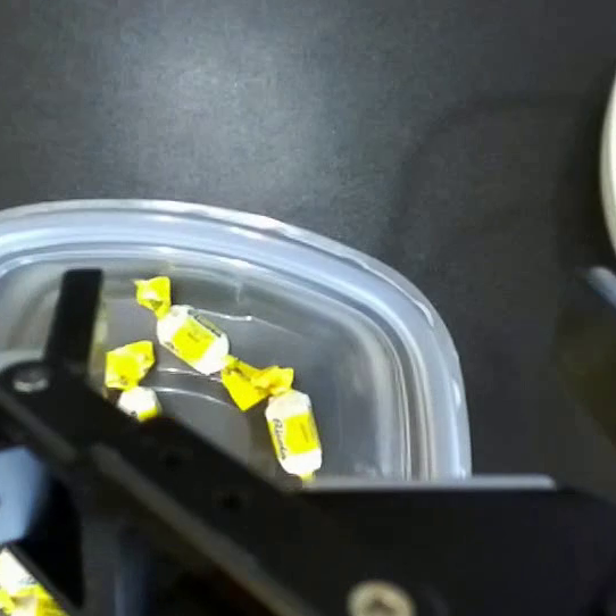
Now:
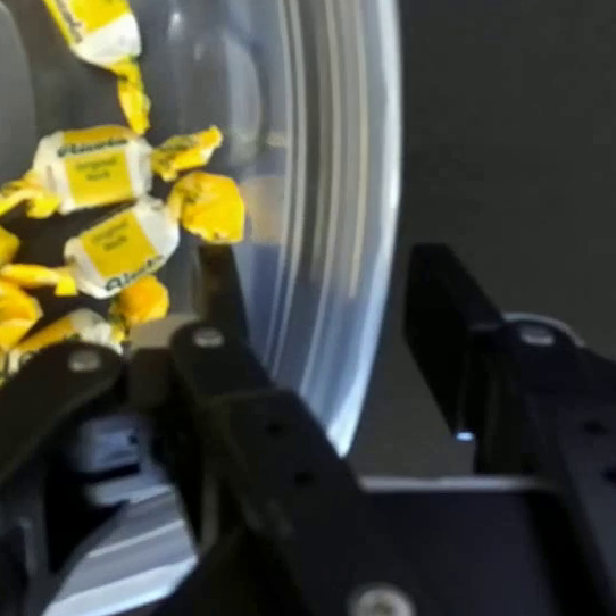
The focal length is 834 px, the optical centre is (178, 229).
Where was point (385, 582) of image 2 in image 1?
on the gripper
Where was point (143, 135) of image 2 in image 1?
hidden
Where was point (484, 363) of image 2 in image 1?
on the gripper
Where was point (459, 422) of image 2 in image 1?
on the gripper
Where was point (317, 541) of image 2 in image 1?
on the gripper
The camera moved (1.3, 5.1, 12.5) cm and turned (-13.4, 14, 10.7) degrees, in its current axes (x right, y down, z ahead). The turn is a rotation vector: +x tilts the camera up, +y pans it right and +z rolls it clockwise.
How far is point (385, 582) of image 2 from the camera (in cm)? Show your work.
Same point in image 1: it moves with the camera, so can't triangulate
Estimated depth ≈ 7.2 cm
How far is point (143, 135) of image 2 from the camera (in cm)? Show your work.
Same point in image 1: hidden, so can't triangulate
Estimated depth ≈ 17.9 cm
